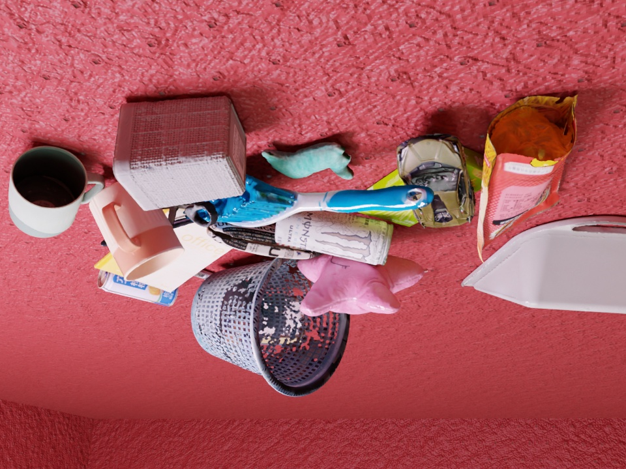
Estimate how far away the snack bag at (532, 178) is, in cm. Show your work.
Edges: (575, 95), (481, 260)
Actual span: about 20.2 cm
Span in the image = sqrt((575 - 481)^2 + (260 - 95)^2) = 190 px
Focal length: about 600 px
Distance = focal length * actual span / span in the image = 600 * 20.2 / 190 = 63.8 cm
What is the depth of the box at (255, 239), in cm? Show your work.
Edges: (208, 233), (317, 254)
Actual span: about 15.6 cm
Span in the image = sqrt((317 - 208)^2 + (254 - 233)^2) = 111 px
Distance = focal length * actual span / span in the image = 600 * 15.6 / 111 = 84.3 cm
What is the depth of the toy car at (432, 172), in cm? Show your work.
Edges: (435, 133), (435, 227)
Actual span: about 10.1 cm
Span in the image = 227 - 133 = 94 px
Distance = focal length * actual span / span in the image = 600 * 10.1 / 94 = 64.5 cm
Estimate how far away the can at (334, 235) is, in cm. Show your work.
Edges: (276, 222), (390, 246)
Actual span: about 15.1 cm
Span in the image = sqrt((390 - 276)^2 + (246 - 222)^2) = 116 px
Distance = focal length * actual span / span in the image = 600 * 15.1 / 116 = 78.1 cm
